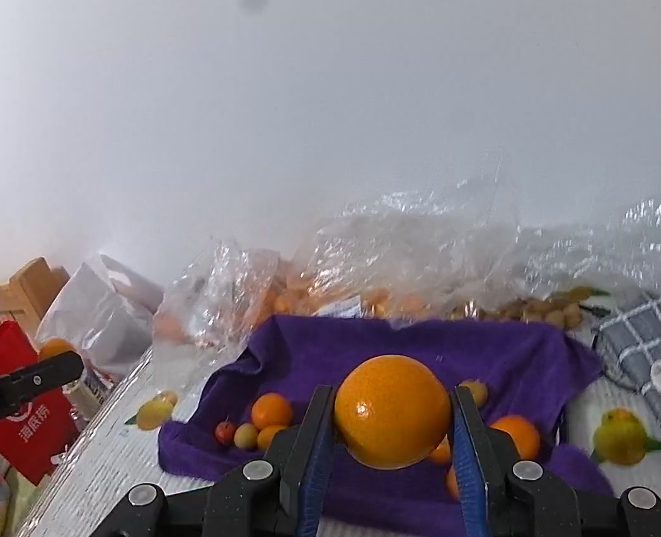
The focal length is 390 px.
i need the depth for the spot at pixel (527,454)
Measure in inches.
approximately 8.9 inches
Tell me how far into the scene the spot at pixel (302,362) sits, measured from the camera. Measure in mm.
approximately 430 millimeters
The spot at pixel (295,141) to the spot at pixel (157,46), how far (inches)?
approximately 10.6 inches
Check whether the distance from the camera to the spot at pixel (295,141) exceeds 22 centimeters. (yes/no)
yes
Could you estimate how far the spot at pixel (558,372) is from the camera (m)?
approximately 0.279 meters
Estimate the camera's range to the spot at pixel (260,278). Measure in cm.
approximately 49.5 centimeters
